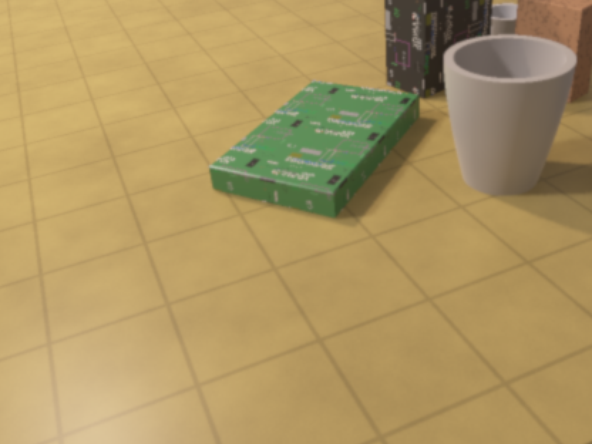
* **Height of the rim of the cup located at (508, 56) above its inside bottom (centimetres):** 6.5
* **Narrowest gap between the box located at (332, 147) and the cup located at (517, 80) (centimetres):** 4.1
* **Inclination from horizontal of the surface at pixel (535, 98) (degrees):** 85
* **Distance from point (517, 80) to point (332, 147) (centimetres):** 11.2
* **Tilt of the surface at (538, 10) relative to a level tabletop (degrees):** 89
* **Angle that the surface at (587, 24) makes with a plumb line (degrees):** 1
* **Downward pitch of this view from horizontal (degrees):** 35
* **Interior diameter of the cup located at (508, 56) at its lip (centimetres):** 5.4
